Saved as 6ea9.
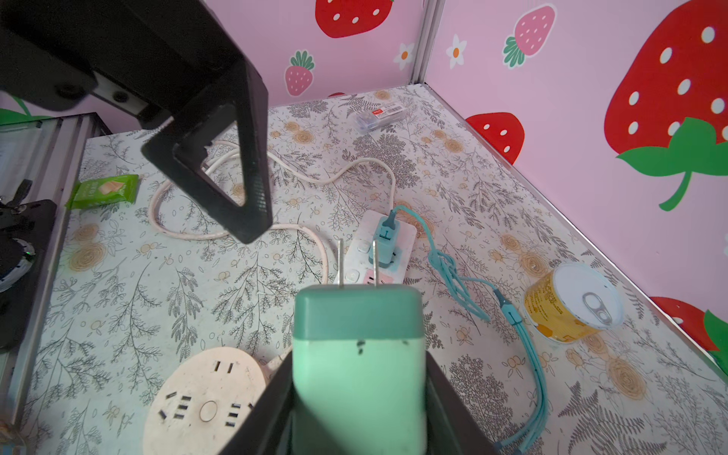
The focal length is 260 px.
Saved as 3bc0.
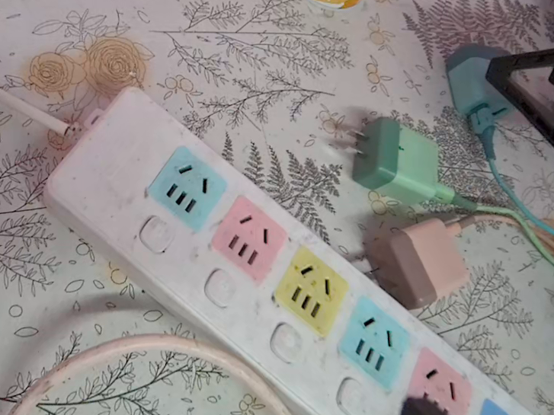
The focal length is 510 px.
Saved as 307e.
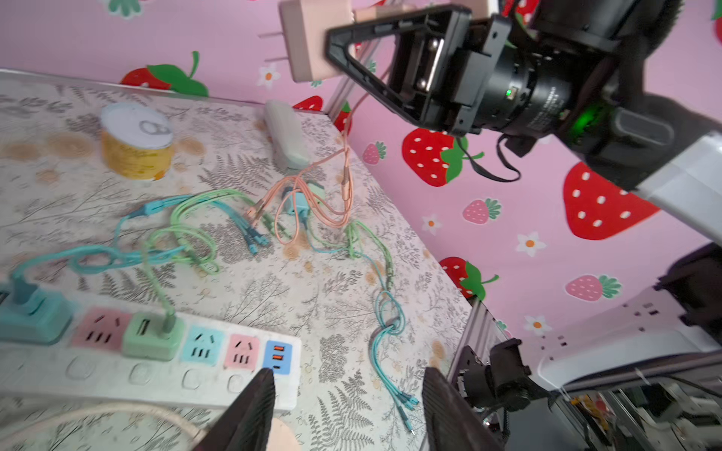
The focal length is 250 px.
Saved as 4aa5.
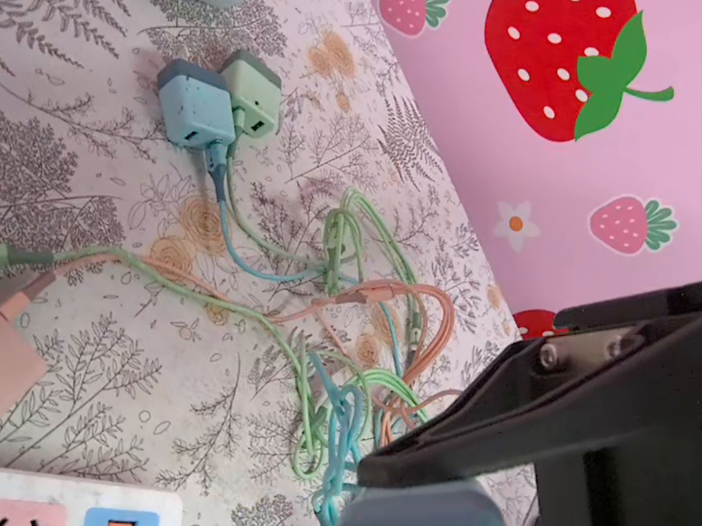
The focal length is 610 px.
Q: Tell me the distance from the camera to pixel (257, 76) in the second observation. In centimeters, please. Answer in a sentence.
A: Pixel (257, 76) in the second observation appears at a camera distance of 35.6cm.
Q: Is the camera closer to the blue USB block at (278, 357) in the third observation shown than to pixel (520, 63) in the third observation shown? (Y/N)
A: N
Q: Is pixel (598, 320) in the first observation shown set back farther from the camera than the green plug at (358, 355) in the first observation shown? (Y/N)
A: Y
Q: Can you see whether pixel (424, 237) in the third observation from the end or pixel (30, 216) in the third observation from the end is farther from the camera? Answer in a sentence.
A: Of the pair pixel (424, 237) in the third observation from the end and pixel (30, 216) in the third observation from the end, the one farther out is pixel (424, 237) in the third observation from the end.
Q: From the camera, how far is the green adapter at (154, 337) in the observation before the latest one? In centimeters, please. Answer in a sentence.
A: The camera's distance to the green adapter at (154, 337) in the observation before the latest one comes out to 21.2cm.
